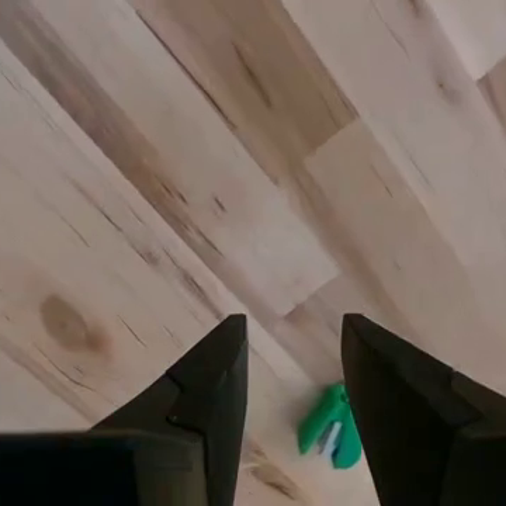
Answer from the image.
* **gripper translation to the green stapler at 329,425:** 24 mm to the right / 92 mm down / 74 mm forward
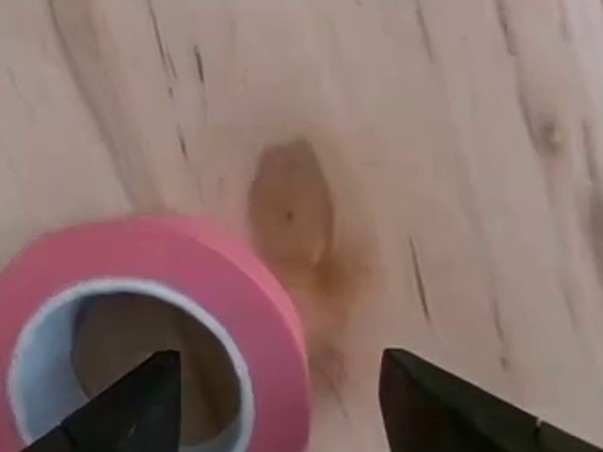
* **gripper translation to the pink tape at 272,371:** 3 mm to the left / 4 mm up / 7 mm back
